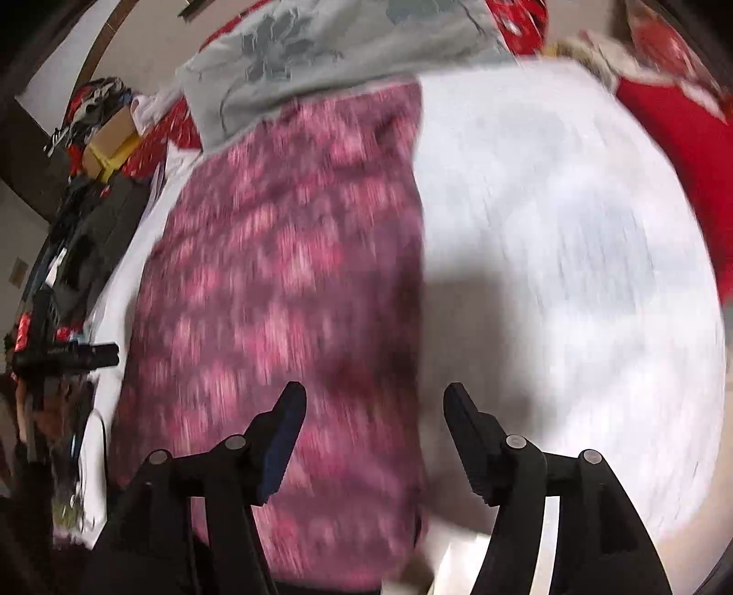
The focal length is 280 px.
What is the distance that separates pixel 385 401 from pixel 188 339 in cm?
24.2

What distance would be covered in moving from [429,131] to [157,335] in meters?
0.422

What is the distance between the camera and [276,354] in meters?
0.215

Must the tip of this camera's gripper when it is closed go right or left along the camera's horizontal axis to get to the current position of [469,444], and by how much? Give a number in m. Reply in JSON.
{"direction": "right", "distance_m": 0.031}

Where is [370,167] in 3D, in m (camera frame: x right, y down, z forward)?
(-0.001, -0.139, 0.244)

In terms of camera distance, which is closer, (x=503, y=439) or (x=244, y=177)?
(x=503, y=439)

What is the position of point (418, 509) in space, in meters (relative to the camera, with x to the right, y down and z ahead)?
(0.029, 0.121, 0.142)

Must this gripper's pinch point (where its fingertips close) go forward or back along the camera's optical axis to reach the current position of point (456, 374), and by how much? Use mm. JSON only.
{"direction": "forward", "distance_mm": 30}

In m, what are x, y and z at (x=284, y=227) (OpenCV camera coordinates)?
(-0.084, -0.083, 0.254)

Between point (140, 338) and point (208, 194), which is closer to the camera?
point (140, 338)

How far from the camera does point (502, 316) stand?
158mm

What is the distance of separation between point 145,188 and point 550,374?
1.140 m

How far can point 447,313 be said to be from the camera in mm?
173

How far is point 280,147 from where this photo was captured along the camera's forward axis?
342 millimetres

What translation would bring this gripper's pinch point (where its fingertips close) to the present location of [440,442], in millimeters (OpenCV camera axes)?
(40, 41, 23)

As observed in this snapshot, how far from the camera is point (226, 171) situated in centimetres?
38.2

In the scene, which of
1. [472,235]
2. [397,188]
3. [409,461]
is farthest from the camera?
[397,188]

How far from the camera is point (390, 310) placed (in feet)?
0.621

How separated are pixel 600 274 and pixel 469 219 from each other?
0.102 m

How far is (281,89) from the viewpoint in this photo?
0.383 meters

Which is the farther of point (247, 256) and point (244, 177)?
point (244, 177)

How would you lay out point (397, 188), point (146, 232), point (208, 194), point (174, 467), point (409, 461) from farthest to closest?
point (146, 232)
point (208, 194)
point (397, 188)
point (409, 461)
point (174, 467)

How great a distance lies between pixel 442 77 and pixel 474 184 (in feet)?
0.874

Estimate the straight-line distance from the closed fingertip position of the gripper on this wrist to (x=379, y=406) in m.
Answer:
0.052

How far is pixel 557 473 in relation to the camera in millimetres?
61

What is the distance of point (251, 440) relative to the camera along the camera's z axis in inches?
2.95

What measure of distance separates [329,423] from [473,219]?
0.178 m
